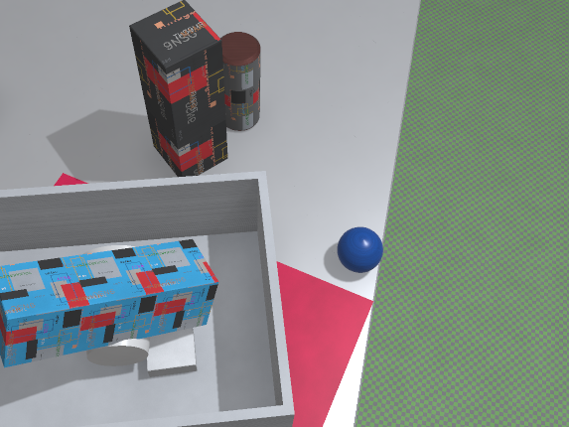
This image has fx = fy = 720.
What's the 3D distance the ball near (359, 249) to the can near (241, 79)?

Straight line: 24 centimetres.

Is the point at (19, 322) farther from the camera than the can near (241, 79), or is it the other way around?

The can near (241, 79) is deeper.

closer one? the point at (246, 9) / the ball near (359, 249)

The ball near (359, 249), it seems.

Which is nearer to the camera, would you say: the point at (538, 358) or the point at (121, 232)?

Looks like the point at (121, 232).

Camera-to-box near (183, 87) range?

Around 75 centimetres.

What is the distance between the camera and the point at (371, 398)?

That's 172 centimetres.

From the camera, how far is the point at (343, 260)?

Maybe 82 centimetres.

